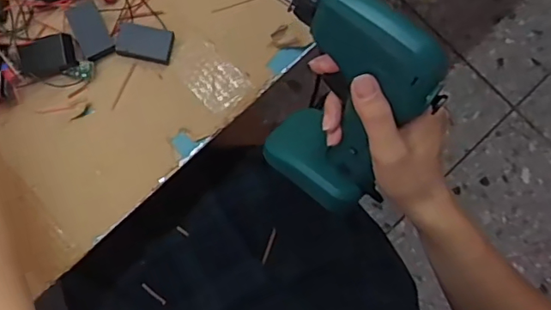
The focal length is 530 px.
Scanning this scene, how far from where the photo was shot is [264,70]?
1.595ft

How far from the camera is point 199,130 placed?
0.47 metres

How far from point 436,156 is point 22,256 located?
1.134 ft

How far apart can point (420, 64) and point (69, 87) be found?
304 millimetres

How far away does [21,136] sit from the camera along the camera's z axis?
1.467ft

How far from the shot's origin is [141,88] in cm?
47.0

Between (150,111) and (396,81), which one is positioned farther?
(150,111)

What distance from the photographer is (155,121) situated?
18.50 inches

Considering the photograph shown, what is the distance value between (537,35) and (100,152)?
47.45 inches

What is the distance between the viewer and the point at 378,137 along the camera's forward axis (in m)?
0.36

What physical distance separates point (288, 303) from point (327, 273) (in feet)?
0.17

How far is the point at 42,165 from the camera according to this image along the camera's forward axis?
45.0cm

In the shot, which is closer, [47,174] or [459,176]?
[47,174]

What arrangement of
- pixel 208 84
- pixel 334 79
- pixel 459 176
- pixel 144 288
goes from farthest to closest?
pixel 459 176 > pixel 144 288 > pixel 208 84 > pixel 334 79

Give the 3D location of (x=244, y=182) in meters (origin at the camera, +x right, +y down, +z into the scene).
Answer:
(-0.036, 0.030, 0.587)

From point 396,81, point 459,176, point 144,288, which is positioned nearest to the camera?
point 396,81

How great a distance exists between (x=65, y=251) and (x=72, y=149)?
0.291 feet

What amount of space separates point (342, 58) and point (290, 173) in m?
0.13

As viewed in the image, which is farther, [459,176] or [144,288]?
[459,176]

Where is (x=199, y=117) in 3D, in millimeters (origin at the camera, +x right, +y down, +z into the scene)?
(-70, -35, 476)

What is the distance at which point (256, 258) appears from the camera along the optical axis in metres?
0.59

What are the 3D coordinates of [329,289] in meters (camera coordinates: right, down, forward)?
(0.056, 0.146, 0.598)

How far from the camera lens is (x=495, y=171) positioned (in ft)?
4.22
